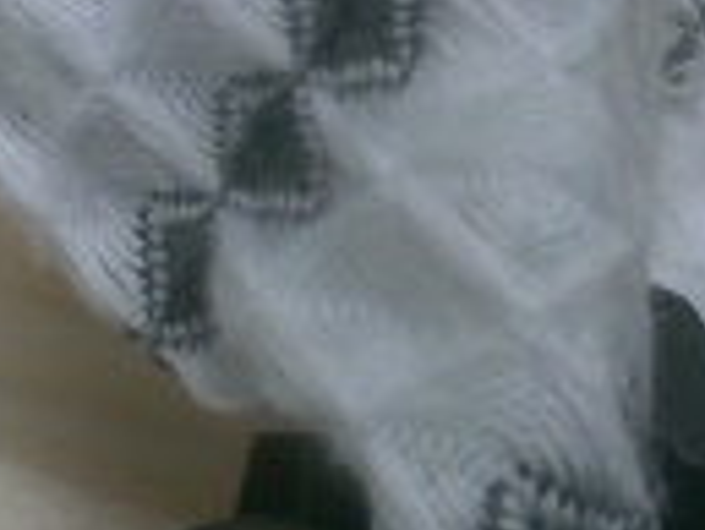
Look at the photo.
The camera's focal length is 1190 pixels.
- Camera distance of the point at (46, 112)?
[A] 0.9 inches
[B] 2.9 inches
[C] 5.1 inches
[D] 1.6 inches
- [B]
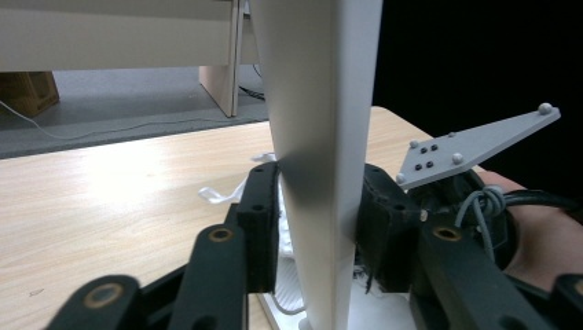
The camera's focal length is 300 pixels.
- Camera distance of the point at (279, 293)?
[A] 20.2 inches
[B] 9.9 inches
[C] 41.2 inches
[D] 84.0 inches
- [B]
